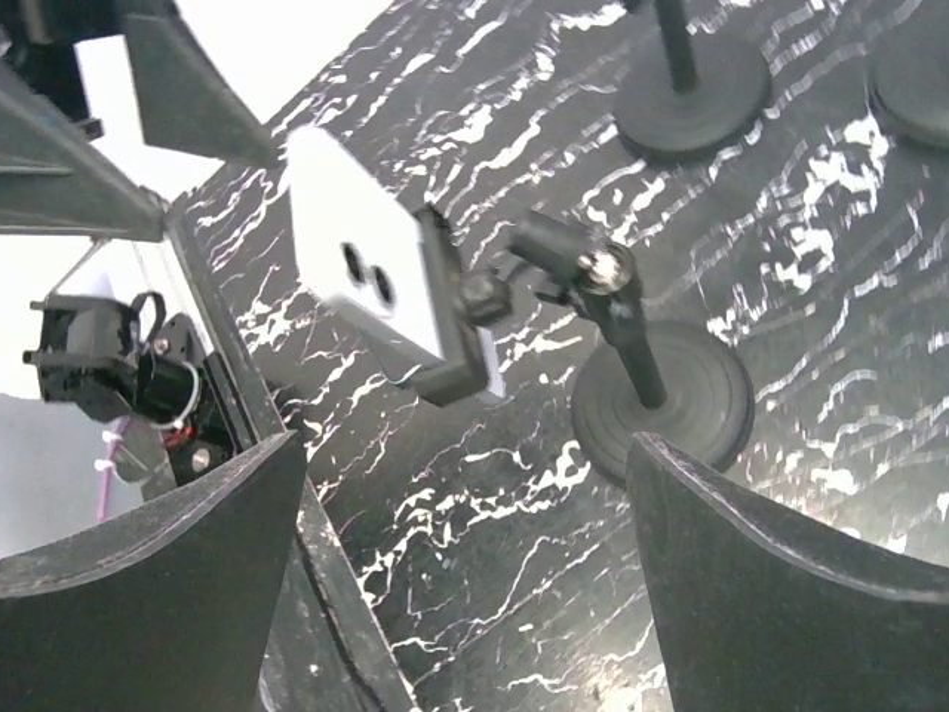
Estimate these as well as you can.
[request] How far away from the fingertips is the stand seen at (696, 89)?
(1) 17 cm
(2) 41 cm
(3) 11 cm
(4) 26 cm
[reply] (2)
